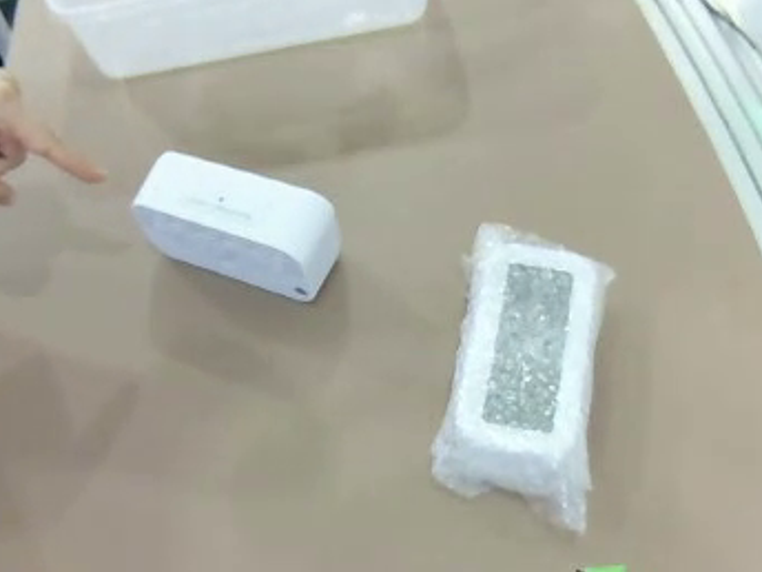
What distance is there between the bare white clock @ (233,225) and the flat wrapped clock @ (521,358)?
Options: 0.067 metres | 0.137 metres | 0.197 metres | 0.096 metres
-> 0.197 metres
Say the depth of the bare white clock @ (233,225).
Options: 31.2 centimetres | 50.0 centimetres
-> 50.0 centimetres
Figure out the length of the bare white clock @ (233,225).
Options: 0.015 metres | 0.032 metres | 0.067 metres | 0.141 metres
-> 0.141 metres
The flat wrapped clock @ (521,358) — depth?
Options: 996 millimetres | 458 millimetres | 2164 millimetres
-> 458 millimetres
